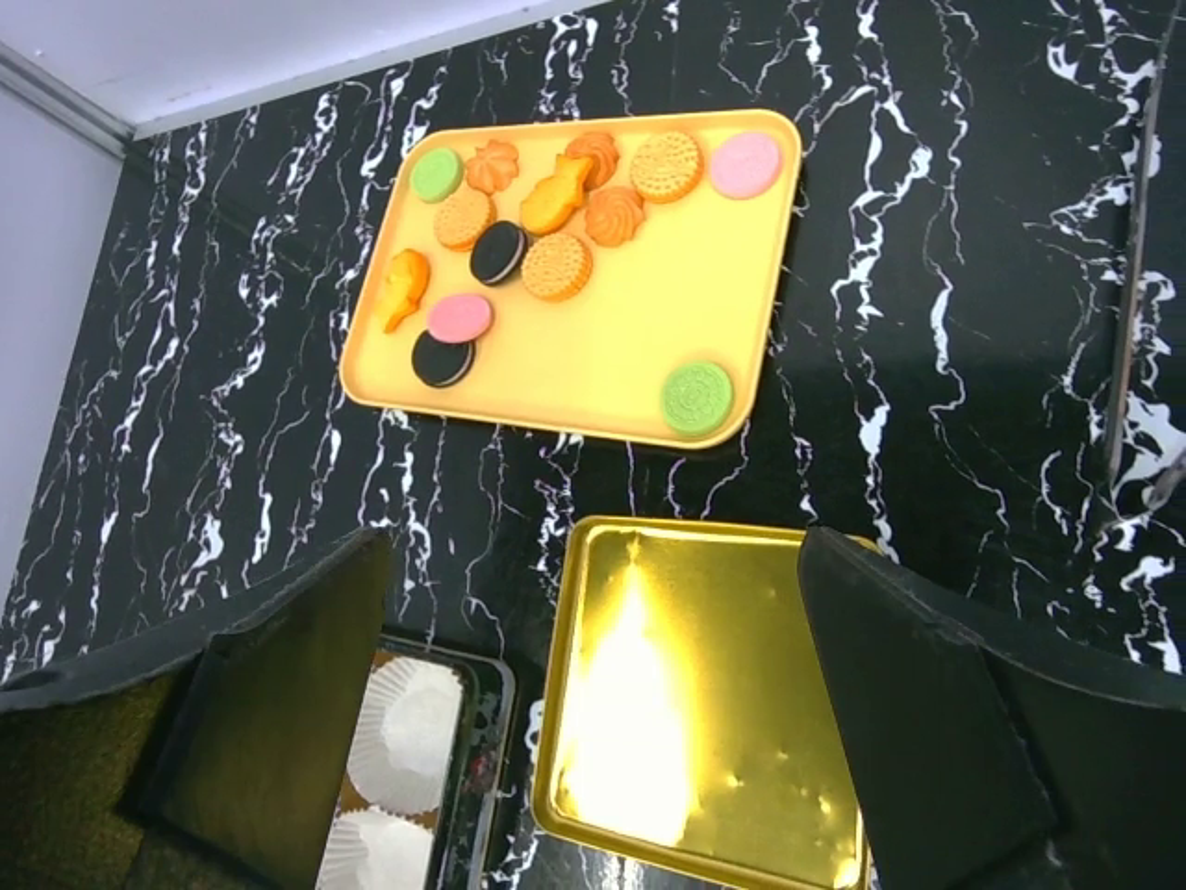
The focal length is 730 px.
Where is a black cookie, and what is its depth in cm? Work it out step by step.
Pixel: (501, 249)
Edge pixels: (474, 276), (521, 229)
Apparent size = sqrt((521 - 474)^2 + (276 - 229)^2) = 66 px
Physical size: about 4.6 cm
Distance = focal length * physical size / apparent size = 730 * 4.6 / 66 = 50.9 cm
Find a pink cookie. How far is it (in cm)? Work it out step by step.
Pixel: (747, 165)
Edge pixels: (712, 182), (778, 149)
Apparent size = sqrt((778 - 712)^2 + (182 - 149)^2) = 74 px
Physical size: about 4.4 cm
Distance = focal length * physical size / apparent size = 730 * 4.4 / 74 = 43.4 cm
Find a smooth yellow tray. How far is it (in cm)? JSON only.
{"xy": [681, 295], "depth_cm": 44.9}
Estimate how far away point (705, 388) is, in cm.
41.9
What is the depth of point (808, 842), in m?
0.348
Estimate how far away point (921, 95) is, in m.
0.426
